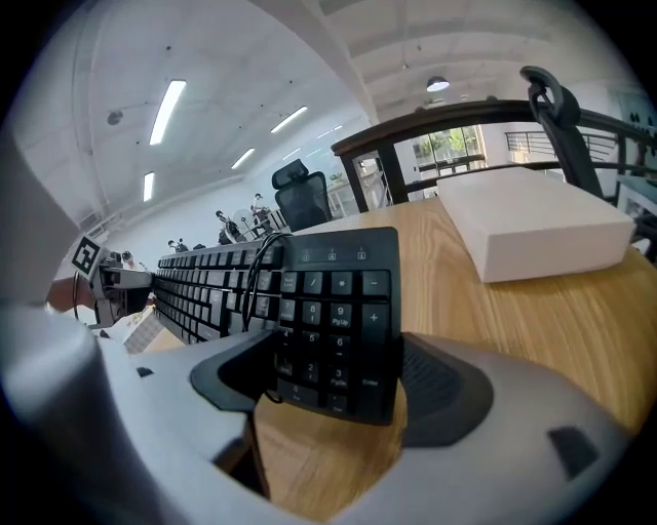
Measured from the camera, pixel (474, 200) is 6.4 inches away.
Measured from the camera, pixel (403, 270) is 8.0 inches away.
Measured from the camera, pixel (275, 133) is 160.5 inches away.
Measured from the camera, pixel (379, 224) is 14.7 inches away.
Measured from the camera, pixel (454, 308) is 4.9 inches away.
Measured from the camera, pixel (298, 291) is 4.0 inches away.
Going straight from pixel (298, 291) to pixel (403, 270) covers 6.2 inches.
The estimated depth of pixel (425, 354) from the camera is 2.7 inches.
